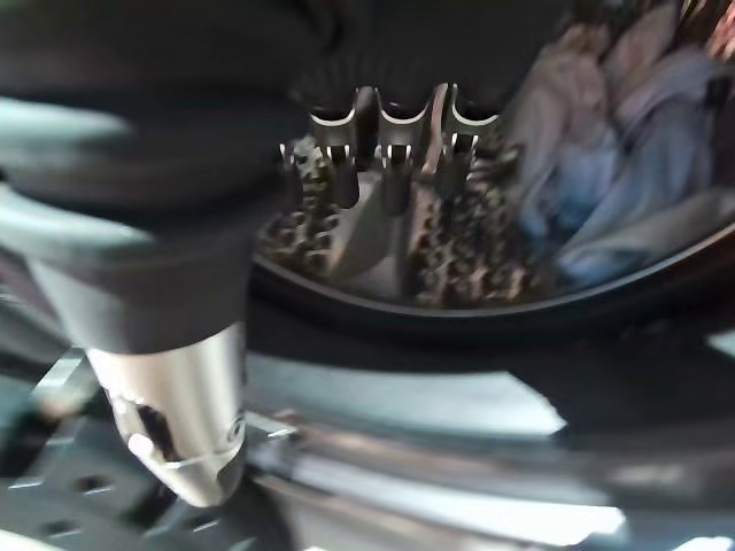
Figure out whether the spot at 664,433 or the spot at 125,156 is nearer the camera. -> The spot at 125,156
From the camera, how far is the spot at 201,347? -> 7.0 centimeters
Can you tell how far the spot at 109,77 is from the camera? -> 4.1 centimeters
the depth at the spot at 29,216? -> 4.9 centimeters
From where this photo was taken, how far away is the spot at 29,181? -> 4.7 centimeters
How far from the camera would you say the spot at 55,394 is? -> 11.8 centimeters
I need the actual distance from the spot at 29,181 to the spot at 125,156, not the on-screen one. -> 1.5 centimeters
